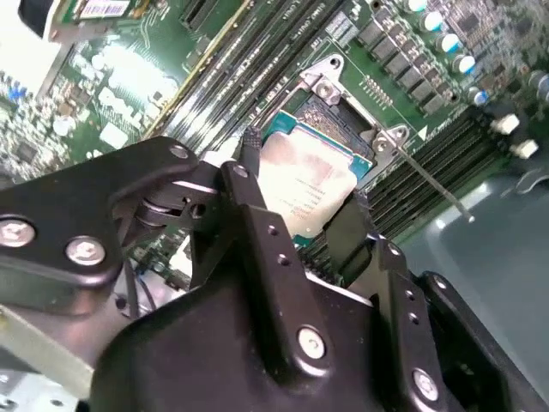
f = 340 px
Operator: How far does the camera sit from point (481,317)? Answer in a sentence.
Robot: I'd say 16.3 centimeters.
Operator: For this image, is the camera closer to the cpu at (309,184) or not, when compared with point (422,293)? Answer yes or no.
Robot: no
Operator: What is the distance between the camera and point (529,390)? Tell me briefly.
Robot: Somewhere near 8.3 centimeters.
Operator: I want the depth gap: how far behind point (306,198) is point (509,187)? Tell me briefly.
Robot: Estimated 5.0 centimeters.
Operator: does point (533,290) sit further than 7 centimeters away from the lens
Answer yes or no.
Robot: yes
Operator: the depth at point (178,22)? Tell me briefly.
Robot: Around 17.0 centimeters.
